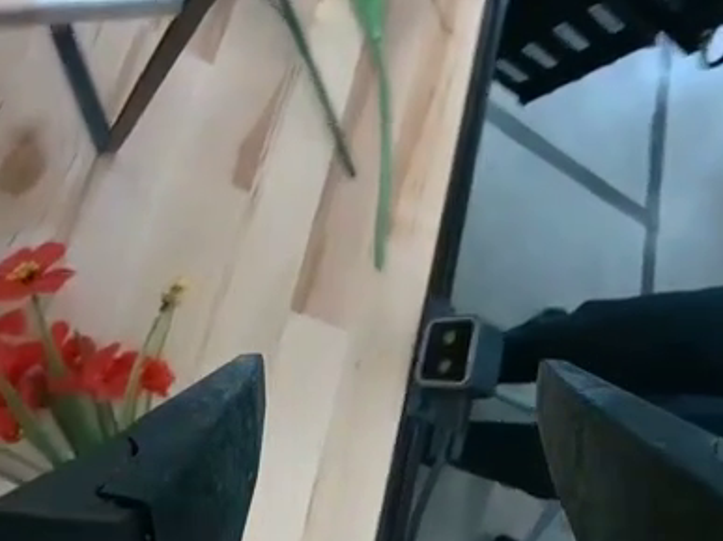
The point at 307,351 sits 14.1 inches from the camera.
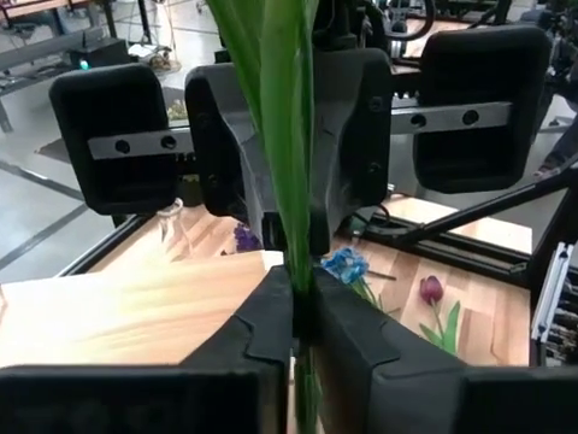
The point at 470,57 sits 5.9 inches from the camera.
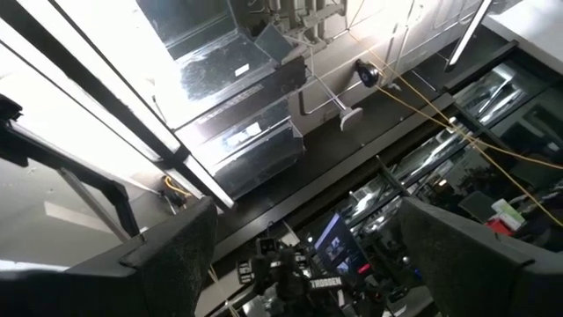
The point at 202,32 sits 59.6 inches from the camera.
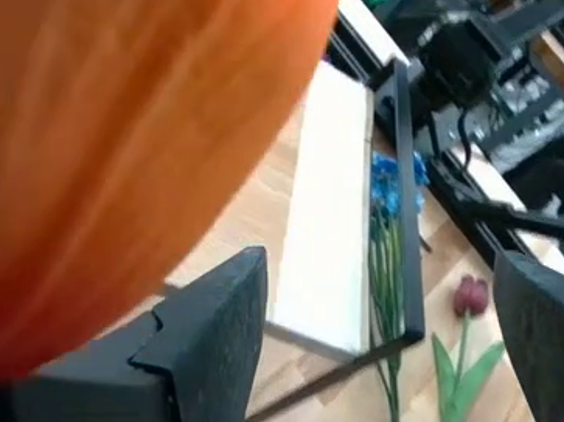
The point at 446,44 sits 20.5 inches from the camera.
